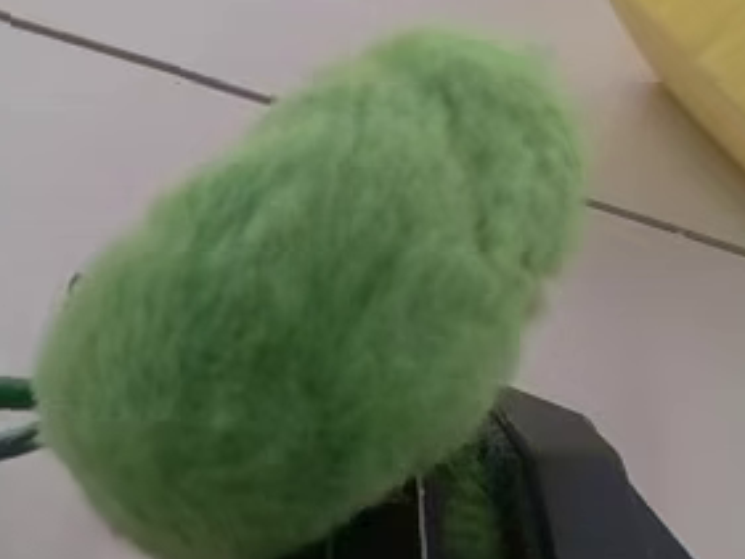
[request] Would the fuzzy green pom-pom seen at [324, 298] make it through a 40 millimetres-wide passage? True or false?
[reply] True.
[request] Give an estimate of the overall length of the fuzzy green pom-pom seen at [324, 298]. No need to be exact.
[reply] The object referred to as the fuzzy green pom-pom seen at [324, 298] is roughly 0.04 metres long.
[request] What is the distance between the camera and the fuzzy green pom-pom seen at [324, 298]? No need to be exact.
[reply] From the lens, the fuzzy green pom-pom seen at [324, 298] is about 0.06 metres away.
